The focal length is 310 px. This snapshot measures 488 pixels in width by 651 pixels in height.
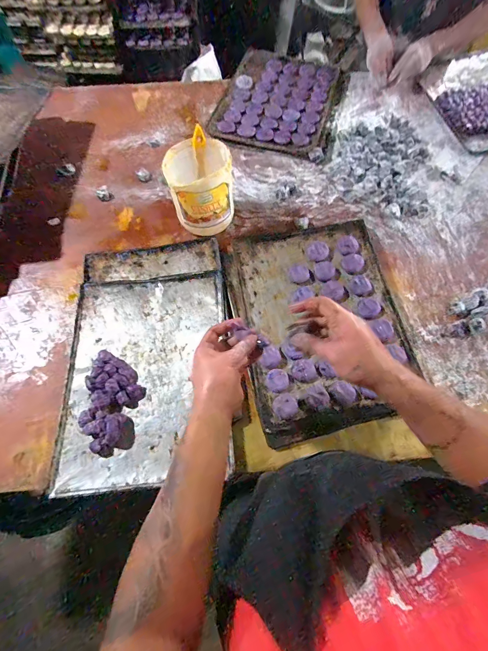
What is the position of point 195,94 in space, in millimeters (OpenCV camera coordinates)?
(-156, -751, 994)

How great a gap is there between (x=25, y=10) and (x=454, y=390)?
2.30 meters

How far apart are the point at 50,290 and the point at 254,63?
39.31 inches

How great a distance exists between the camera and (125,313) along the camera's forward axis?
69.0cm

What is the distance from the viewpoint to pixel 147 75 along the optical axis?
158.8 centimetres

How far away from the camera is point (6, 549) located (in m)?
0.34

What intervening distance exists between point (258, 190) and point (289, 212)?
11.2 centimetres

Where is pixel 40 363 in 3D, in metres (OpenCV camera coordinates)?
(-0.433, 0.082, 0.651)

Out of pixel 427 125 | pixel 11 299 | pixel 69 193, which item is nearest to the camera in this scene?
pixel 11 299

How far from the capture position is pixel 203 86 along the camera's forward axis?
1.00 metres

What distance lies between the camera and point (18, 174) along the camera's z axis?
0.76 meters

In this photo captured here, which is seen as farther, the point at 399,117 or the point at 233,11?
the point at 233,11

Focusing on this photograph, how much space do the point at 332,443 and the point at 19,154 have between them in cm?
101.1

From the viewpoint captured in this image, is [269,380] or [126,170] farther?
[126,170]

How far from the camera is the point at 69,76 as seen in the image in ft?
5.12

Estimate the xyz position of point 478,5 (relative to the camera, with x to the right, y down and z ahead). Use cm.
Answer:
(72.2, -98.6, 94.2)

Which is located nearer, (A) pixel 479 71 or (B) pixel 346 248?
(B) pixel 346 248

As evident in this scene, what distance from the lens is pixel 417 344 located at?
65.9 cm

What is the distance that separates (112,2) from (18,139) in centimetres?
116.5

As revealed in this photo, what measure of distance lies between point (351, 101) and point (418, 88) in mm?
232

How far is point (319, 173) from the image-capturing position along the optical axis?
864 millimetres

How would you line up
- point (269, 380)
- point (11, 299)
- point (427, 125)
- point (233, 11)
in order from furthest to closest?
point (233, 11) → point (427, 125) → point (11, 299) → point (269, 380)

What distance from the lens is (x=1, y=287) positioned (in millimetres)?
722
